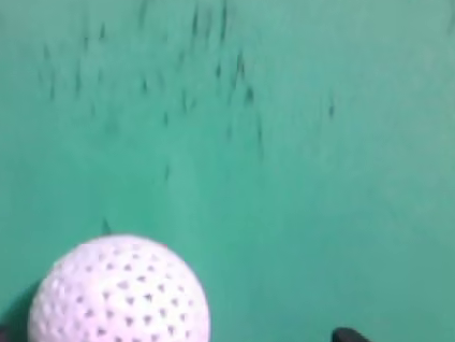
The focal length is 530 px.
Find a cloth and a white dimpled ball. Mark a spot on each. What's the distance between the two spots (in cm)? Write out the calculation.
Cloth: at (200, 33), depth: about 13.8 cm
White dimpled ball: at (119, 326), depth: about 10.7 cm
Difference in the image plane: about 7.2 cm
Depth difference = 13.8 - 10.7 = 3.1 cm
Distance = sqrt(difference in the image plane^2 + depth difference^2) = sqrt(7.2^2 + 3.1^2) = 7.8 cm
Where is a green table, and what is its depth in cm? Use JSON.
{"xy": [328, 184], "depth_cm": 13.8}
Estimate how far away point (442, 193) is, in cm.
13.8
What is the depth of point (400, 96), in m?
0.14
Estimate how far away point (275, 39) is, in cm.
13.8
